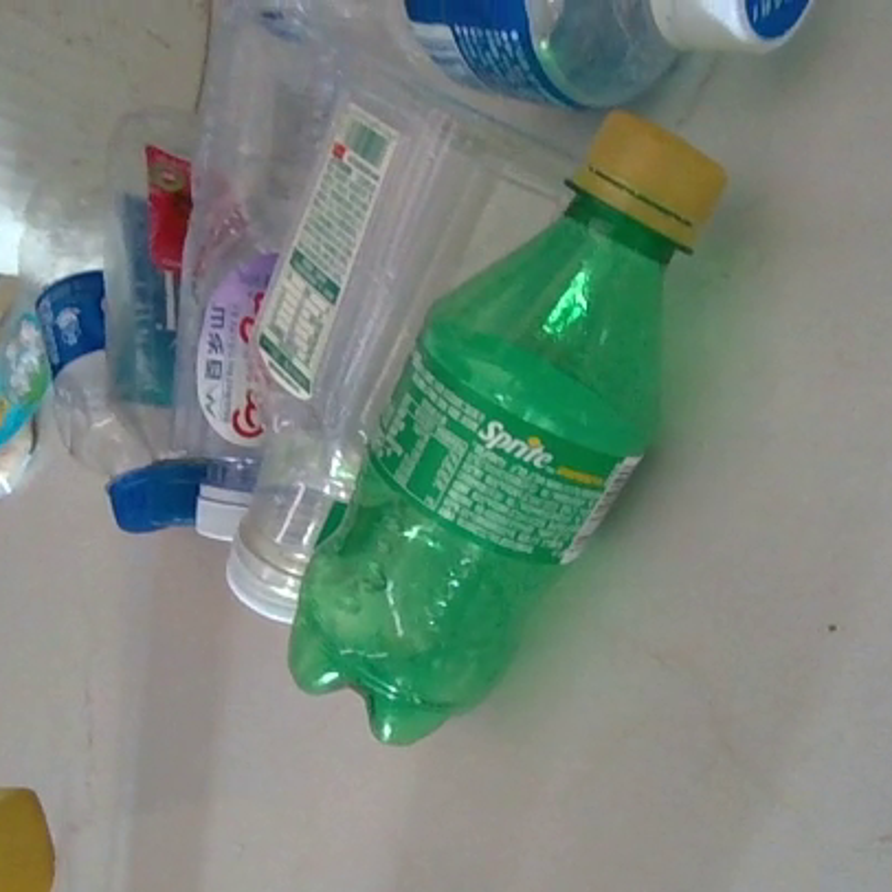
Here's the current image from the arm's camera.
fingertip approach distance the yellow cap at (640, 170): 12 centimeters
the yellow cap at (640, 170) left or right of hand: right
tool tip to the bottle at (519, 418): 10 centimeters
